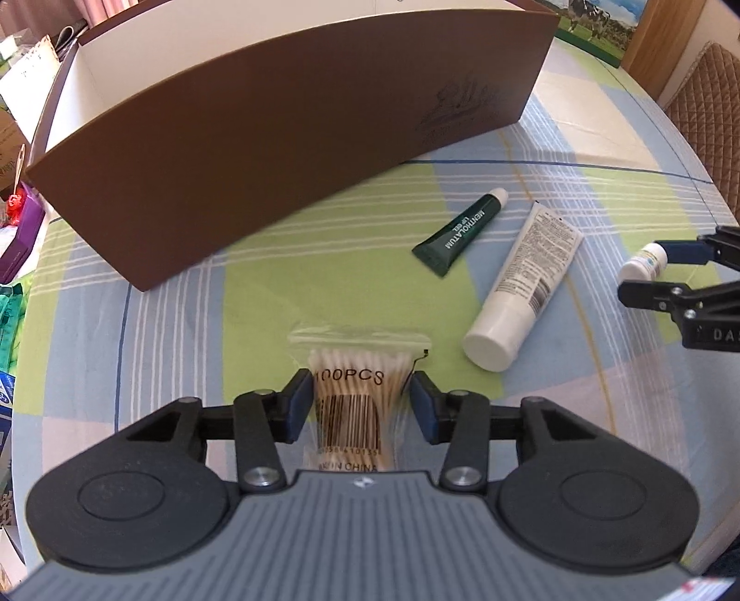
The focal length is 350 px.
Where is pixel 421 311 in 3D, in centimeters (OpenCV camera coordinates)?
(3.2, 0.9, 19.2)

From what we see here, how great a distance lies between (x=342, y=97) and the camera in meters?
0.16

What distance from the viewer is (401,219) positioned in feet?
0.73

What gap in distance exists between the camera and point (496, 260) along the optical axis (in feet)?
0.68

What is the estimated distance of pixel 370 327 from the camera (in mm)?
180

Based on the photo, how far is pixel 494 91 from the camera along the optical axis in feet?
0.71

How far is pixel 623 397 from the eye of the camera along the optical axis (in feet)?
0.55

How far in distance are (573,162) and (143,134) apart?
0.32 m

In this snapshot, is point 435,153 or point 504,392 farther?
point 435,153

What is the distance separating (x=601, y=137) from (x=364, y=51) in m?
0.30

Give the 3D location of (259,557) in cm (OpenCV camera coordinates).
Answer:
(-1.6, 4.0, 4.0)

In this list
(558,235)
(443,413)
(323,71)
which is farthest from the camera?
(558,235)

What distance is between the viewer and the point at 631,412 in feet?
0.53

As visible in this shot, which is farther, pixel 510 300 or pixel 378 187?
pixel 378 187

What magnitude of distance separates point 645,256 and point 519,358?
0.412ft

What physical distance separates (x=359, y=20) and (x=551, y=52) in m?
0.45

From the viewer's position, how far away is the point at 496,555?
0.127 ft

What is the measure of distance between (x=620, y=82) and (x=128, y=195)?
0.64m

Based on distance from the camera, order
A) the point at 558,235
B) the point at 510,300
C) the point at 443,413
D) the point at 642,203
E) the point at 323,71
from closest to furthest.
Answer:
the point at 443,413 < the point at 323,71 < the point at 510,300 < the point at 558,235 < the point at 642,203

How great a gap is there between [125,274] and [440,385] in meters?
0.19

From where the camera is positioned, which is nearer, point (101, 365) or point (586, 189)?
point (101, 365)

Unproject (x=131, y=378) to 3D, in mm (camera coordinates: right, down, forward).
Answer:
(-139, 50, 167)

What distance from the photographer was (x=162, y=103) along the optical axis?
4.13 inches
